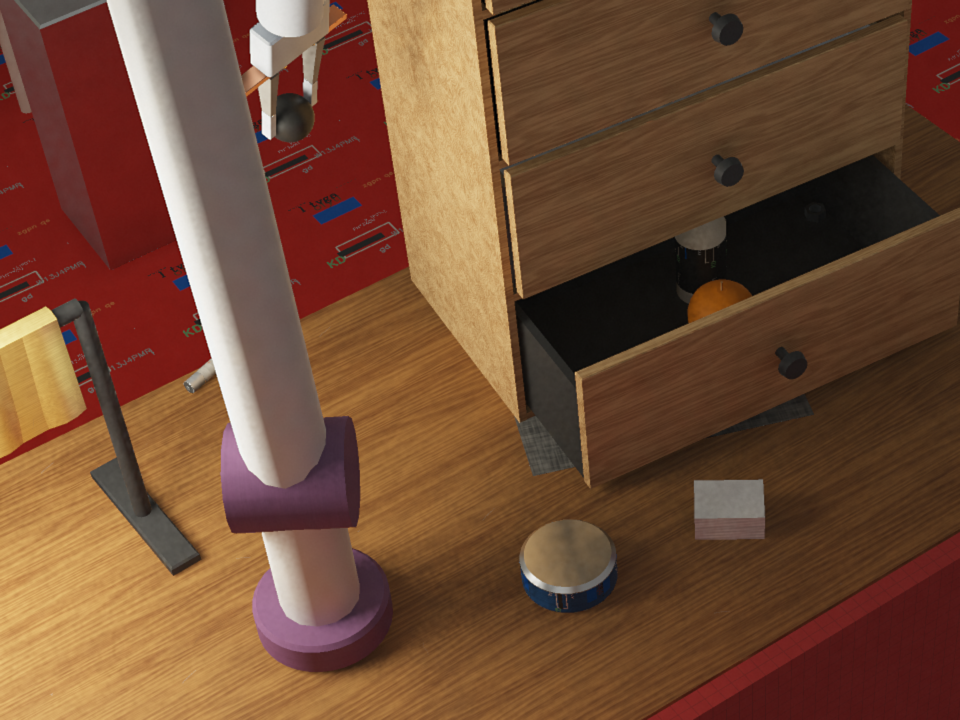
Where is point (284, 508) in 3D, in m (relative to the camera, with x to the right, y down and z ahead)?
(-0.157, 0.119, 1.624)

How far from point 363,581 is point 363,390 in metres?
0.28

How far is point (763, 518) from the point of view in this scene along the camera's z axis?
1.79m

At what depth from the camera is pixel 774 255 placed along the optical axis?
2.06m

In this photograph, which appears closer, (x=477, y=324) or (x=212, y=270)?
(x=212, y=270)

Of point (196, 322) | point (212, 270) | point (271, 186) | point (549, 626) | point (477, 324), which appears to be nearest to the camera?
point (212, 270)

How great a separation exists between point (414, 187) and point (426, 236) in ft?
0.18

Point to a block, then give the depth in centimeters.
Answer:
(729, 509), 180.3 centimeters

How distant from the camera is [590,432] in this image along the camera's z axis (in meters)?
1.81

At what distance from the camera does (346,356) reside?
6.670ft

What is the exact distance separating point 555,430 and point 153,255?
1666 millimetres

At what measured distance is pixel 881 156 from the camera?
198.5cm

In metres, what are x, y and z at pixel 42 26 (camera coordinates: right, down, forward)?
(-0.661, -0.504, 3.064)

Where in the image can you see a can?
[568, 566]

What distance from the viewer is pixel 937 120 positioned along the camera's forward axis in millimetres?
3486

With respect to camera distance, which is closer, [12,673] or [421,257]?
[12,673]

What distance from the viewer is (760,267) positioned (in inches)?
80.85

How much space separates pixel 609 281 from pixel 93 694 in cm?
66.8

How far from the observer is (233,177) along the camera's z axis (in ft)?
4.50
